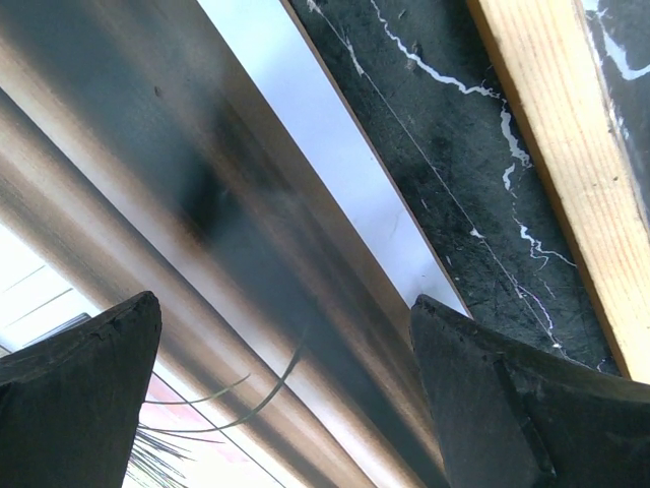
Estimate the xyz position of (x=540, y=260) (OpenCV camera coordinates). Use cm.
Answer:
(6.8, 0.5, 14.3)

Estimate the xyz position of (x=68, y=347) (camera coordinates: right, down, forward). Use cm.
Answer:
(-5.5, 2.2, 9.0)

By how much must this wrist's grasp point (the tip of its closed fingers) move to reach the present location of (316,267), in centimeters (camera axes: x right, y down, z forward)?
(1.1, -1.1, 0.1)

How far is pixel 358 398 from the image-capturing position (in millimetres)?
187

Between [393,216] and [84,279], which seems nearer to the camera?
[393,216]

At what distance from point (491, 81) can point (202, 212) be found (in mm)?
91

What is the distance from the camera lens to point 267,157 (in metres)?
0.13

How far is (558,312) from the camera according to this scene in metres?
0.15

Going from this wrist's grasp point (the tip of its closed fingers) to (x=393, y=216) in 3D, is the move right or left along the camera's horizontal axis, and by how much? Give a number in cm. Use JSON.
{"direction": "right", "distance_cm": 3.5}

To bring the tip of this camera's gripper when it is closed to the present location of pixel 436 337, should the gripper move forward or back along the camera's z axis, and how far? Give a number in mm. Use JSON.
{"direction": "back", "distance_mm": 24}

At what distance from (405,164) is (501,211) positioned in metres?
0.03

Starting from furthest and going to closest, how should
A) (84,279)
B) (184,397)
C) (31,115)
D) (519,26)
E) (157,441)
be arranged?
1. (157,441)
2. (184,397)
3. (84,279)
4. (31,115)
5. (519,26)

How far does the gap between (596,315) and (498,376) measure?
0.283 feet

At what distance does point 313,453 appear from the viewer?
0.703 ft

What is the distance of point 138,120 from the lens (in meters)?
0.12

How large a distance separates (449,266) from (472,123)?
0.05 metres

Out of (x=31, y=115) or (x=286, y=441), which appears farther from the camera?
(x=286, y=441)

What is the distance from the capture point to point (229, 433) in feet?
0.69

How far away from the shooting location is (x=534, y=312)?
0.15 meters

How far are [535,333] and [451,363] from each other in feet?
0.21

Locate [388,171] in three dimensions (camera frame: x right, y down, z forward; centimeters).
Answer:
(1.8, -2.1, 13.0)

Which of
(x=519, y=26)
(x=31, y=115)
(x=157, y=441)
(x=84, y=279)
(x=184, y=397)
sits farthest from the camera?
(x=157, y=441)

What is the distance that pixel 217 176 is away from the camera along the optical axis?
132mm

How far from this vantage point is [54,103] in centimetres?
12.1

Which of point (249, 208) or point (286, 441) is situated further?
point (286, 441)

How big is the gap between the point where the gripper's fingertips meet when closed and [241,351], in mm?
42
